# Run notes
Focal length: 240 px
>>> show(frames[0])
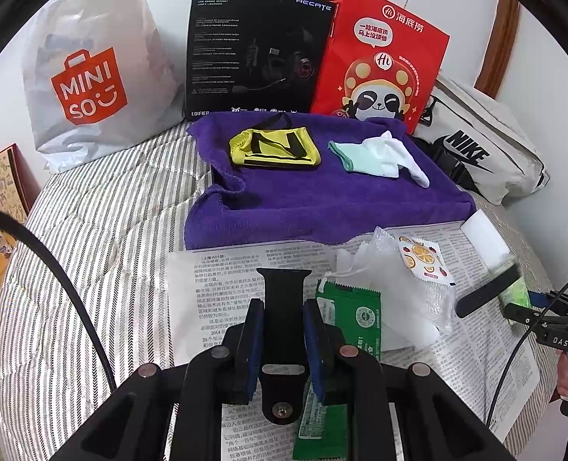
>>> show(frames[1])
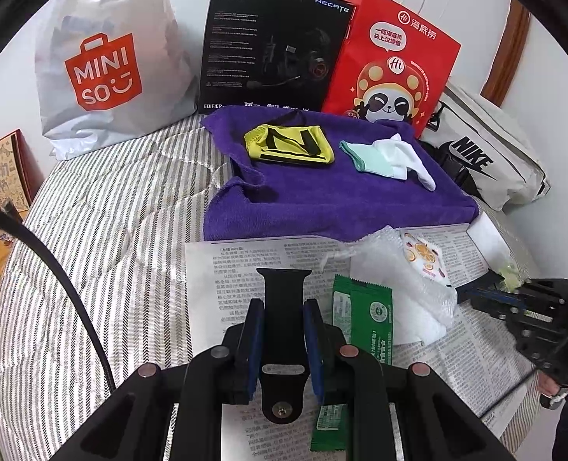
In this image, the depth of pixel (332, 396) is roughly 6.0 centimetres.
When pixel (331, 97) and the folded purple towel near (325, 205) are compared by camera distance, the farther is pixel (331, 97).
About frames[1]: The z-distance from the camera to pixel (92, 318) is 12.3 centimetres.
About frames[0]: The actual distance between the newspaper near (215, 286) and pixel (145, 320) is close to 5.9 centimetres.
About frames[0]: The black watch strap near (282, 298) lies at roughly 11.4 centimetres from the camera.
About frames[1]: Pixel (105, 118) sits 21.5 centimetres from the camera.
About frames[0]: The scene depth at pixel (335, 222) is 19.3 centimetres.
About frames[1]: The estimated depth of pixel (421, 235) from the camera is 24.1 centimetres.
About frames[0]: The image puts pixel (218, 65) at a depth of 28.0 centimetres.
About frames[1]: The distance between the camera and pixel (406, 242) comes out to 21.9 centimetres.
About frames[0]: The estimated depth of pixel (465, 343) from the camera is 15.6 centimetres.
